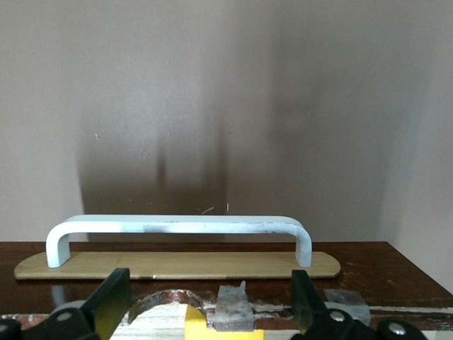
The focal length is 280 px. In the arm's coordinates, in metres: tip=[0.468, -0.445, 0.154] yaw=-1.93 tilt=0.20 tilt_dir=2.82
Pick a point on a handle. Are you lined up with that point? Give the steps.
Handle: at (176, 224)
Where the gripper would land: (218, 187)
Offset right in the picture ≈ -0.025 m
Offset up in the picture ≈ 0.018 m (measured parallel to the ground, though from here the point appears below the landing spot)
Picture right, in the arm's axes = (cos(yaw), sin(yaw)) = (cos(-1.93), sin(-1.93)) = (-0.352, -0.936)
Picture up, in the arm's axes = (-sin(yaw), cos(yaw)) = (0.936, -0.352)
Move = offset right × picture right + offset up × picture up = -0.025 × (-0.352, -0.936) + 0.018 × (0.936, -0.352) = (0.026, 0.017) m
New position = tip + move = (0.468, -0.445) + (0.026, 0.017) = (0.494, -0.428) m
Length of the move = √(0.026² + 0.017²) = 0.031 m
Lined up (within 0.02 m)? 0.031 ≥ 0.02, so no
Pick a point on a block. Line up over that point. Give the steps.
Block: at (195, 324)
Where the gripper would land: (218, 187)
Offset right in the picture ≈ -0.010 m
Offset up in the picture ≈ -0.022 m
Picture right, in the arm's axes = (cos(yaw), sin(yaw)) = (cos(-1.93), sin(-1.93)) = (-0.352, -0.936)
Picture up, in the arm's axes = (-sin(yaw), cos(yaw)) = (0.936, -0.352)
Move = offset right × picture right + offset up × picture up = -0.010 × (-0.352, -0.936) + (-0.022) × (0.936, -0.352) = (-0.017, 0.017) m
New position = tip + move = (0.468, -0.445) + (-0.017, 0.017) = (0.451, -0.428) m
Length of the move = √((-0.017)² + 0.017²) = 0.024 m
Lined up already (within 0.02 m)? 0.024 ≥ 0.02, so no
